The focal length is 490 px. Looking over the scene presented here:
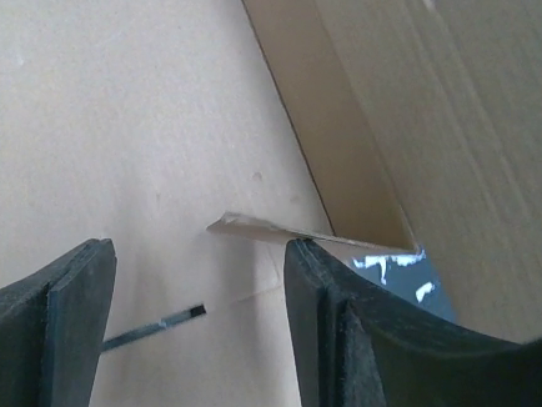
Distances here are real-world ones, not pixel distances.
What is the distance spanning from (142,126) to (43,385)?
0.134m

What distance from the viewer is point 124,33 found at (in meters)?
0.206

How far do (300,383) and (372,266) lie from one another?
0.403 ft

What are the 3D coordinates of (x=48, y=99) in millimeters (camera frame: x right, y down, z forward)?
(-93, -43, 196)

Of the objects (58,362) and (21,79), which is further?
(21,79)

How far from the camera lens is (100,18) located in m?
0.203

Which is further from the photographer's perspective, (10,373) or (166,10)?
(166,10)

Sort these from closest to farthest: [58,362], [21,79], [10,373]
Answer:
[10,373], [58,362], [21,79]

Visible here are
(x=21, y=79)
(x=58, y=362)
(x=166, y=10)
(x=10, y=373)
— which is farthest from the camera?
(x=166, y=10)

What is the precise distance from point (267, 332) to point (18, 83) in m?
0.146

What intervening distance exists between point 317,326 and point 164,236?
108 mm

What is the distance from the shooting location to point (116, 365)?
0.192 meters

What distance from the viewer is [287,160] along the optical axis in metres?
0.217

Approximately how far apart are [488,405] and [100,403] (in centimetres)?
17.7

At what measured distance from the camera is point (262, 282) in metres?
0.209

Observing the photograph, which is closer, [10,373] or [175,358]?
[10,373]

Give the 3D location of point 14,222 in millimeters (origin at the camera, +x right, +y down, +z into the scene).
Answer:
(-104, 8, 190)

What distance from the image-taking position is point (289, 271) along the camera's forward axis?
0.144 metres

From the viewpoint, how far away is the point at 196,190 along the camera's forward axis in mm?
206

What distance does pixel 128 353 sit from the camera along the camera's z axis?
0.634ft

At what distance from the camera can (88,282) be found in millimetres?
117

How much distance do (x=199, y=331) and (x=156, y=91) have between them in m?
0.102

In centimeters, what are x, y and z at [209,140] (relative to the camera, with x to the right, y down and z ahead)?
(-2.7, -2.7, 21.0)
